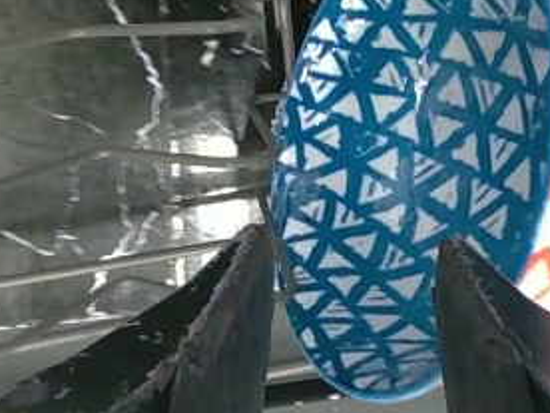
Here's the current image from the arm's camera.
d_depth(the spot at pixel x=176, y=156, the spot at pixel x=62, y=406) - 18.7 cm
depth reading for the spot at pixel x=30, y=240 - 26.5 cm
farther item, the spot at pixel x=148, y=90 vs the spot at pixel x=242, y=358 - the spot at pixel x=148, y=90
distance from camera to the spot at pixel x=180, y=212 - 27.0 cm
